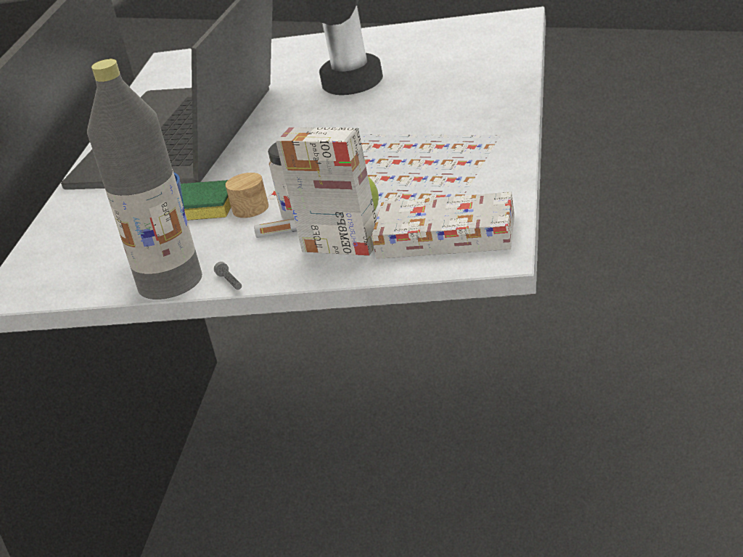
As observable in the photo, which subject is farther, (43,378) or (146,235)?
(43,378)

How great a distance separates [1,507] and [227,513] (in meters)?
0.625

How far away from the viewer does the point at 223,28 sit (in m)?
1.849

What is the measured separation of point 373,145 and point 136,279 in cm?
46.6

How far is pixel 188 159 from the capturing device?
6.359 feet

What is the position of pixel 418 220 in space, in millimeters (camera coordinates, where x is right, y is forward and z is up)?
(60, 1596, 75)

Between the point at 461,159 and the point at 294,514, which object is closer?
the point at 461,159

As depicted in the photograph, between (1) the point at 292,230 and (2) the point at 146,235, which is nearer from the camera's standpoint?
(2) the point at 146,235

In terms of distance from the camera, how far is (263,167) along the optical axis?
1894mm

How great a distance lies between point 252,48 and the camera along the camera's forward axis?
2016mm

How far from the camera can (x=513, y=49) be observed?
2.123 metres

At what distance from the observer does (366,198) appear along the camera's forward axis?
1.592 meters

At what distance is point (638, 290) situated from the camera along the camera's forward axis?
278.9 cm

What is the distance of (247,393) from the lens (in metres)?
2.713

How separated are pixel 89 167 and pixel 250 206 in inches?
14.50

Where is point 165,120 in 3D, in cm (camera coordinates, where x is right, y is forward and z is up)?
(-34.9, 209.1, 26.7)

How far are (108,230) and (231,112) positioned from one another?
0.305 metres

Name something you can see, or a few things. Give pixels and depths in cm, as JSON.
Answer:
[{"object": "box", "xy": [444, 225], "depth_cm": 157.2}, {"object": "laptop", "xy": [215, 95], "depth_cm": 187.8}]
